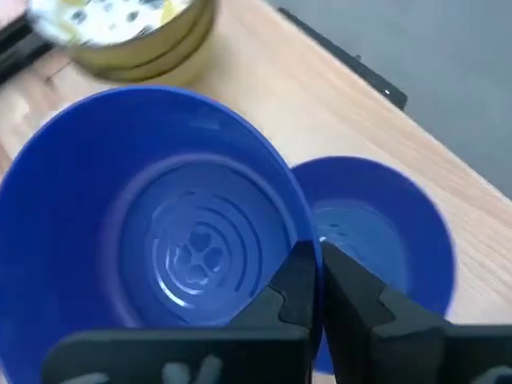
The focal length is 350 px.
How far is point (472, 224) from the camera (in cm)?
23.1
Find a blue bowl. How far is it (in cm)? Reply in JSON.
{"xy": [377, 217], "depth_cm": 23.5}
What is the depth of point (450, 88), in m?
1.263
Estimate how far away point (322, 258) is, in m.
0.093
